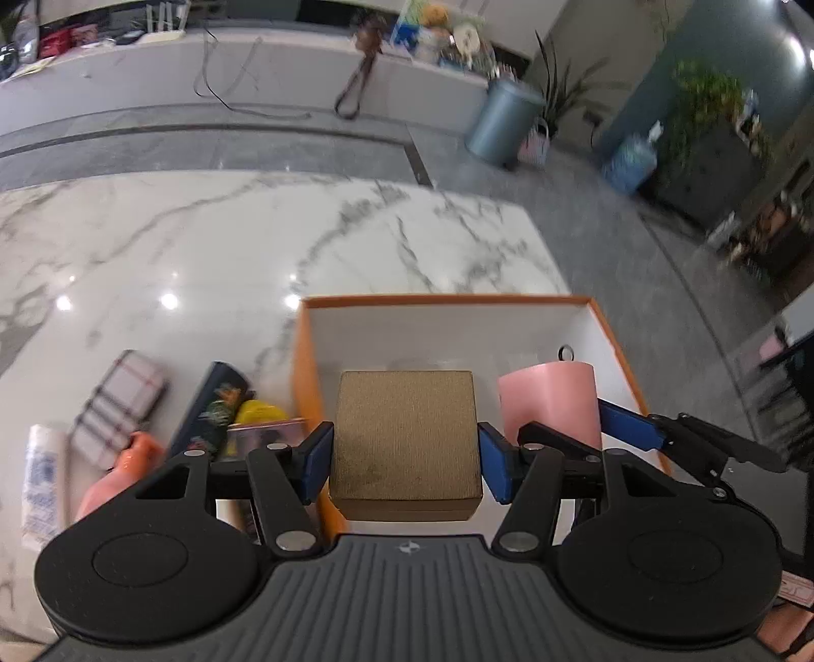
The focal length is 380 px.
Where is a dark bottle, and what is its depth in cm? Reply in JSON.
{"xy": [214, 408], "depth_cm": 27.0}
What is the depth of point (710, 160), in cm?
187.1
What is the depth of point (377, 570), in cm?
5.3
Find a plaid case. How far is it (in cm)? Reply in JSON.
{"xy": [117, 397], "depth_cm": 25.0}
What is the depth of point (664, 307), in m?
1.514
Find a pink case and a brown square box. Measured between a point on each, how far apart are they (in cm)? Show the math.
Pink case: at (550, 403), depth ≈ 18.2 cm
Brown square box: at (406, 438), depth ≈ 13.8 cm
Difference across the image ≈ 7.3 cm
Depth difference = 18.2 − 13.8 = 4.4 cm
Total distance = √(difference across the image² + depth difference²) = √(7.3² + 4.4²) = 8.5 cm
